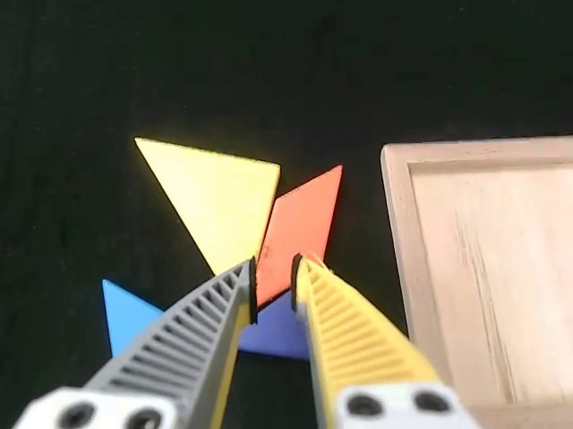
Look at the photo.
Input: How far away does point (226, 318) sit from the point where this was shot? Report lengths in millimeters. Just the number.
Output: 103
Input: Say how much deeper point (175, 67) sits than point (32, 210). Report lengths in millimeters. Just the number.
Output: 30
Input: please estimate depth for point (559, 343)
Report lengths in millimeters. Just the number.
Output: 158
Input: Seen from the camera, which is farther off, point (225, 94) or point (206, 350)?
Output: point (225, 94)
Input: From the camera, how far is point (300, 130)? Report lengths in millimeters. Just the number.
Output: 198
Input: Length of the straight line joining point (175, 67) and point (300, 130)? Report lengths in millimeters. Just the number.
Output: 75
